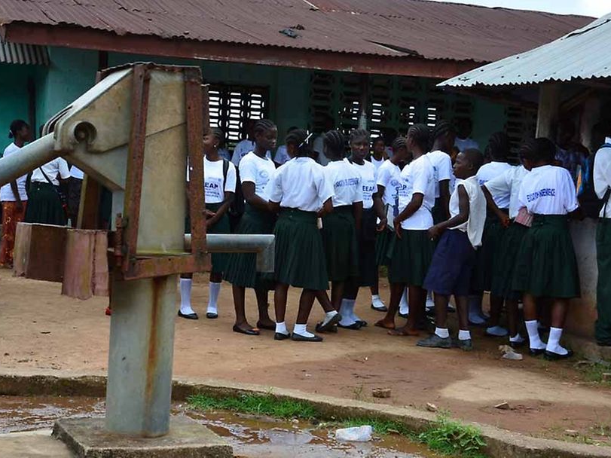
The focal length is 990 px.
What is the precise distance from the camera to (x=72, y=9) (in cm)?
1251

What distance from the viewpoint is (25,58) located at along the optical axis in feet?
43.5

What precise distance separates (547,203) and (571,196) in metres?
0.20

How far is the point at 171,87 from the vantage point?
372cm

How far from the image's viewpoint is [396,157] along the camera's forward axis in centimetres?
978

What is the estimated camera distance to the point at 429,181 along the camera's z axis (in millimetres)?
8463

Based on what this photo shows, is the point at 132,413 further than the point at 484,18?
No

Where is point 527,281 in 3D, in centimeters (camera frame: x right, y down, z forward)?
(179, 42, 804)

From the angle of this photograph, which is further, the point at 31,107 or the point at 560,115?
the point at 31,107

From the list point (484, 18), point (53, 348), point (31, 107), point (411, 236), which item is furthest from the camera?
point (484, 18)

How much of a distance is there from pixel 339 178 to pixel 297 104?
6.20 metres

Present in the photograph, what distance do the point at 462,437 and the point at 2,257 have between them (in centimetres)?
805

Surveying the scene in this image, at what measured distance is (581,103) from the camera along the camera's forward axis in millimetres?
9058

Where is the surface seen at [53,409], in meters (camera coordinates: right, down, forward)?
(-1.36, 0.98, 5.35)

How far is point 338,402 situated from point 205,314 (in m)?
3.98

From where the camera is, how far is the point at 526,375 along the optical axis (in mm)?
7335

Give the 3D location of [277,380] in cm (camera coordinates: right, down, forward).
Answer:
(-18, 99, 649)

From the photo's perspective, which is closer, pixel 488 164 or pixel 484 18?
pixel 488 164

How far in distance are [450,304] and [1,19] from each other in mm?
5937

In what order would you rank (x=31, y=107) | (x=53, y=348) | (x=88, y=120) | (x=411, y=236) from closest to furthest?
1. (x=88, y=120)
2. (x=53, y=348)
3. (x=411, y=236)
4. (x=31, y=107)

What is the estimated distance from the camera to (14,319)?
847 centimetres

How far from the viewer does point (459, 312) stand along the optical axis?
8344 millimetres

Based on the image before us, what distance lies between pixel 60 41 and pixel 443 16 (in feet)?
25.2
